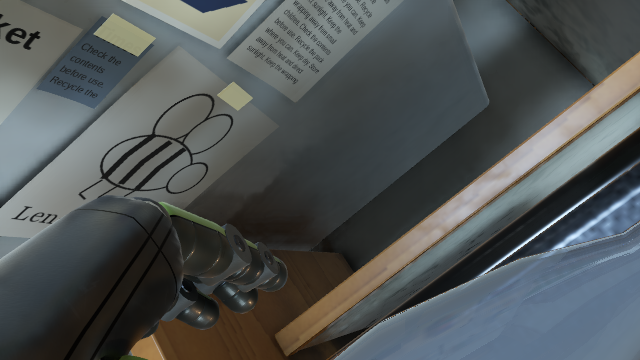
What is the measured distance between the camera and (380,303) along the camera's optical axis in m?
0.559

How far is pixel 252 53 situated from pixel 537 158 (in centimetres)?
23.2

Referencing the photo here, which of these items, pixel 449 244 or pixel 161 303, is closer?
pixel 161 303

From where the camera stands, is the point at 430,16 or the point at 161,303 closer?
the point at 161,303

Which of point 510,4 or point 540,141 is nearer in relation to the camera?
point 540,141

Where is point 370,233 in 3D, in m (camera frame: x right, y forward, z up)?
(0.075, 0.798, -0.080)

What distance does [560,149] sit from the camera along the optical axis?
408mm

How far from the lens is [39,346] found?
80mm

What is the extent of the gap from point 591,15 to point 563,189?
32.6cm

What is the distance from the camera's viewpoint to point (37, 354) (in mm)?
79

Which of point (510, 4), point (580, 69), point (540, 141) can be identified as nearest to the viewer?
point (540, 141)

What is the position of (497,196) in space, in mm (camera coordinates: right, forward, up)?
(139, 420, -13)

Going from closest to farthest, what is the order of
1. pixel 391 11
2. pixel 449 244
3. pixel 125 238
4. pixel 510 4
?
pixel 125 238 < pixel 391 11 < pixel 449 244 < pixel 510 4

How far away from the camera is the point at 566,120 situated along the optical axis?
1.337ft

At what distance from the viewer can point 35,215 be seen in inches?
13.19

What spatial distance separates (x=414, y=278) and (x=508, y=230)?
0.244 meters

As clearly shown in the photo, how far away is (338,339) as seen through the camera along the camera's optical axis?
586 mm

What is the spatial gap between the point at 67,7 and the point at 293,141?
0.815ft

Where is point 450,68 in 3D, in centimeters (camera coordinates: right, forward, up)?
(12.9, 53.1, 11.0)

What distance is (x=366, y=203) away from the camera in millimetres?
741

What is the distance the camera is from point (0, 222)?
1.045 ft

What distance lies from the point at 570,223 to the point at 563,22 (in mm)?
463

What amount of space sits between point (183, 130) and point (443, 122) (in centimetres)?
38.0
